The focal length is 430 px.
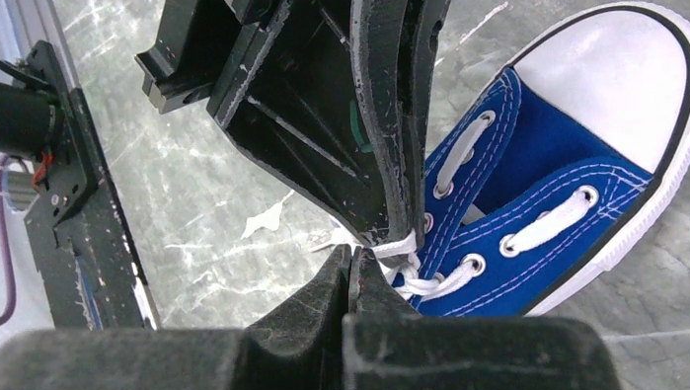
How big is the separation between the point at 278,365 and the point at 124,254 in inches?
14.27

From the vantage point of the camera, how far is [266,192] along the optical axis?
289 millimetres

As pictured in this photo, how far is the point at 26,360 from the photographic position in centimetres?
3.4

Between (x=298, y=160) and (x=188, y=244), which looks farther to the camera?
(x=188, y=244)

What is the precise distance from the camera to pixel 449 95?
229 mm

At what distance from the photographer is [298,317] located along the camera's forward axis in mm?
84

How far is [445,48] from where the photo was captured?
233 millimetres

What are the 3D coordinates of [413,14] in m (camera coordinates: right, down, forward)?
(0.018, -0.049, 0.115)

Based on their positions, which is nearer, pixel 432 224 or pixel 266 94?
pixel 266 94

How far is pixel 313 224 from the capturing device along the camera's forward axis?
0.872ft

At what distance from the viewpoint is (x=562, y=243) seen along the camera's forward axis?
0.160 meters

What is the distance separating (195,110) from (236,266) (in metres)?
0.128

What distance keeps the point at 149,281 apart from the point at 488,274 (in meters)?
0.276

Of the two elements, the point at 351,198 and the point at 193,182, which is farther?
the point at 193,182

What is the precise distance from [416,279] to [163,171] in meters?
0.260

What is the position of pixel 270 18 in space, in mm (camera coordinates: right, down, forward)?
(-19, -46, 113)

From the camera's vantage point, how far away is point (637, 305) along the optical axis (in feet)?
0.565
